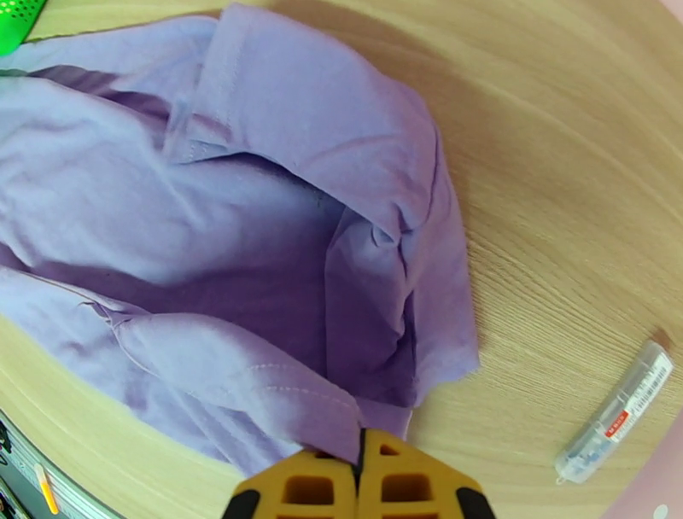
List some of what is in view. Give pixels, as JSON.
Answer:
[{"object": "small clear labelled tube", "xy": [617, 412]}]

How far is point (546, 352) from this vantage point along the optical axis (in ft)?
0.648

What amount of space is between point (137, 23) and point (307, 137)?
6.72 inches

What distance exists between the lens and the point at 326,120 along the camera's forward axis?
14.6 centimetres

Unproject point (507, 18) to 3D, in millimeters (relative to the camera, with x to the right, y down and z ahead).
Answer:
(91, -148, 155)

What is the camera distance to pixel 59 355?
0.666 feet

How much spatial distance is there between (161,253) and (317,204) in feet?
0.323

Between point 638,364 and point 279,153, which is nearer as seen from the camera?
point 279,153

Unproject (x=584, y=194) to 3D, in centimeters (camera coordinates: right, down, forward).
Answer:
(13.7, -4.4, 17.6)

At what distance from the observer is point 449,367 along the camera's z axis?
18.4 cm

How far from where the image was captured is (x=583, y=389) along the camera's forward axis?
0.665ft

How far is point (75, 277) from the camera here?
0.196 metres

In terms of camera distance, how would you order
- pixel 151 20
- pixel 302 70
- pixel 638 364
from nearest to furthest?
pixel 302 70
pixel 151 20
pixel 638 364

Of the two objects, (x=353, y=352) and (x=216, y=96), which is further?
(x=353, y=352)

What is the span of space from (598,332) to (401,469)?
0.646 ft

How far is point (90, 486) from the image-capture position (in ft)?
0.844

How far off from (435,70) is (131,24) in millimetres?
208

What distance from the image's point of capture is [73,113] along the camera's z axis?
16.7cm
